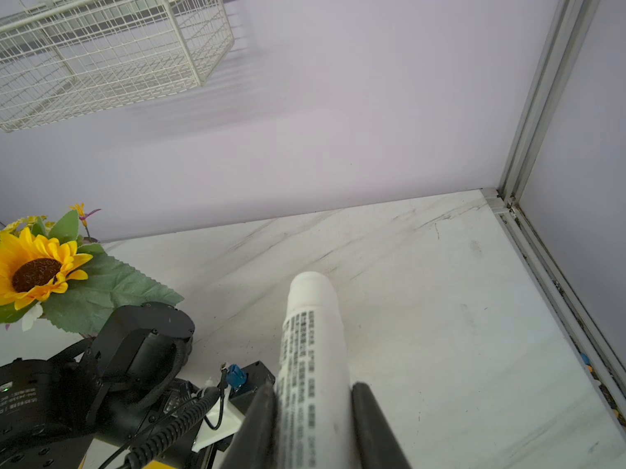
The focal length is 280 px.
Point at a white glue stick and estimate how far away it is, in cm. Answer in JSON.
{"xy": [317, 465], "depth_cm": 6.3}
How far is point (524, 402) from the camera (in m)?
0.324
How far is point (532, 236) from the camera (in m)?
0.502
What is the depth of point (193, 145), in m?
0.530
